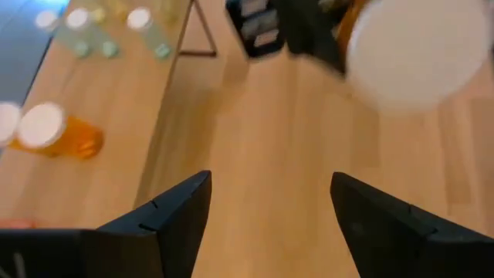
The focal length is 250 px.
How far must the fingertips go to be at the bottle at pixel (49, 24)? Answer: 34.1 cm.
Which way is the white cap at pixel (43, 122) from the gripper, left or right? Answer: Left.
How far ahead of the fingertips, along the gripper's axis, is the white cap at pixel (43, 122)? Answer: 13.8 cm.
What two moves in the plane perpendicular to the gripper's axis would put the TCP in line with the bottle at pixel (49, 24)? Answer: Left by 24.5 cm, up by 8.6 cm.
